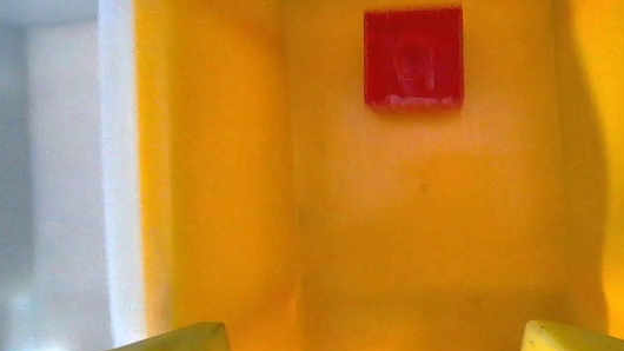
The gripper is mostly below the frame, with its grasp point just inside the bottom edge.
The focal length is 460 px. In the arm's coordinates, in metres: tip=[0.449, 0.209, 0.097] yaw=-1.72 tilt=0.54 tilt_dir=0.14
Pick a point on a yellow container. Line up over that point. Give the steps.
Yellow container: pixel (213, 123)
Spot straight below the gripper: (409, 280)
Error right in the image: about -0.046 m
Error up in the image: about 0.050 m
Image right, in the arm's axes = (cos(yaw), sin(yaw)) = (cos(-1.72), sin(-1.72)) = (-0.149, -0.989)
Image up, in the arm's axes = (-sin(yaw), cos(yaw)) = (0.989, -0.149)
Move = error right * image right + error up * image up = -0.046 * (-0.149, -0.989) + 0.050 * (0.989, -0.149) = (0.056, 0.038) m
New position = tip + move = (0.449, 0.209) + (0.056, 0.038) = (0.505, 0.247) m
Length of the move = sqrt(0.056^2 + 0.038^2) = 0.068 m
Lined up already (within 0.02 m)? 0.068 >= 0.02, so no
